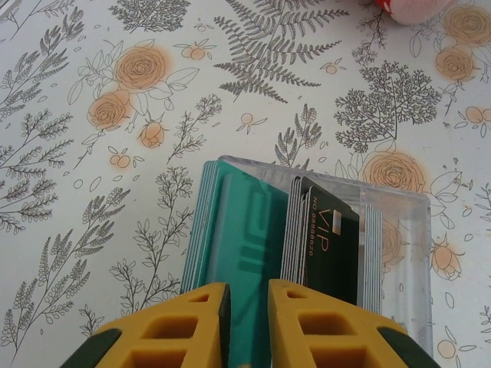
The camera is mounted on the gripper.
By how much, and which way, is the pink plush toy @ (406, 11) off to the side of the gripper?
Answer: Right: 10.3 cm
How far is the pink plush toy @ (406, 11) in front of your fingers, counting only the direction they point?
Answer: 15.4 cm
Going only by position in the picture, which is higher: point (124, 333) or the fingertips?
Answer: The fingertips
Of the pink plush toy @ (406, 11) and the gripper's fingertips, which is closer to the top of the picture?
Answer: The pink plush toy @ (406, 11)
